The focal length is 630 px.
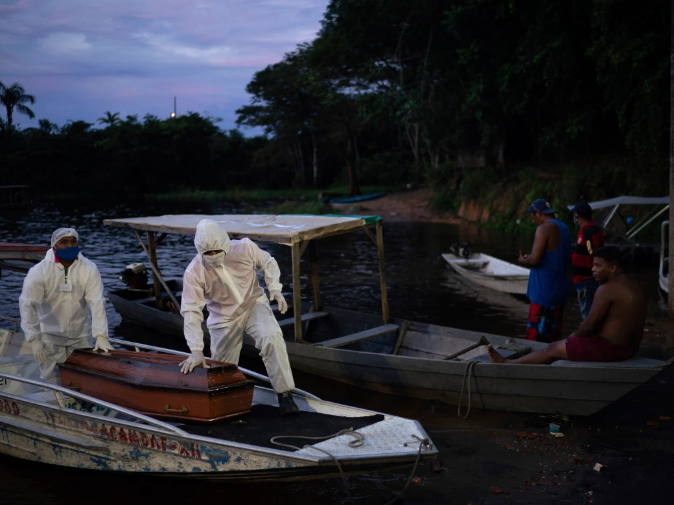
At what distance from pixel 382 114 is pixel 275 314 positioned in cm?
1701

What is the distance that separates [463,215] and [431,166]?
5.51 m

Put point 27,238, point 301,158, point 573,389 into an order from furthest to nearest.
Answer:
1. point 301,158
2. point 27,238
3. point 573,389

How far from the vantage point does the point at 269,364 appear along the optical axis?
5.71 meters

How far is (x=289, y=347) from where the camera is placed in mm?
8488

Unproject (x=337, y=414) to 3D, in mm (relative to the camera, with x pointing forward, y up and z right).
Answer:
(5709, -1460, 2)

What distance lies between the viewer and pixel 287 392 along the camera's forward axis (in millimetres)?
5691

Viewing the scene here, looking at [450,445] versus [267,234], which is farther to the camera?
[267,234]

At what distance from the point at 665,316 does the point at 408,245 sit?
11.9 metres

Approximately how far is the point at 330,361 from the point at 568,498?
11.8 feet

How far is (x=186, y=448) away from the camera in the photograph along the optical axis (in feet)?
16.2

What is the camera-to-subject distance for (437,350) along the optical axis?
845 centimetres

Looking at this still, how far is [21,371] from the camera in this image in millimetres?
7329

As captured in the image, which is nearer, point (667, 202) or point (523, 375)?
point (523, 375)

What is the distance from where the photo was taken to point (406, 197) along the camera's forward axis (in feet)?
114

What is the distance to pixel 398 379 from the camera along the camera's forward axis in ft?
24.8

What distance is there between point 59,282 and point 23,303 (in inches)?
14.6

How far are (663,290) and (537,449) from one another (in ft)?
26.9

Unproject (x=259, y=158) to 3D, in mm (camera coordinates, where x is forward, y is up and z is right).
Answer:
(53179, 7871, -6510)

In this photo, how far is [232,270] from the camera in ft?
19.4

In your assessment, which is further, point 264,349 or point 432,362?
point 432,362

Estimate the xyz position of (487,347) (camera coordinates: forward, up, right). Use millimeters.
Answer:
(7043, -1055, 1662)

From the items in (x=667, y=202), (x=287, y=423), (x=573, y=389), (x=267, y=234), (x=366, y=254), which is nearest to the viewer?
(x=287, y=423)
